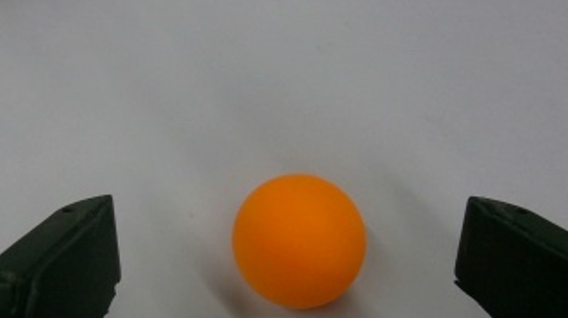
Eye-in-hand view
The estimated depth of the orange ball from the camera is 10 cm.
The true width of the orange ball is 4 cm.
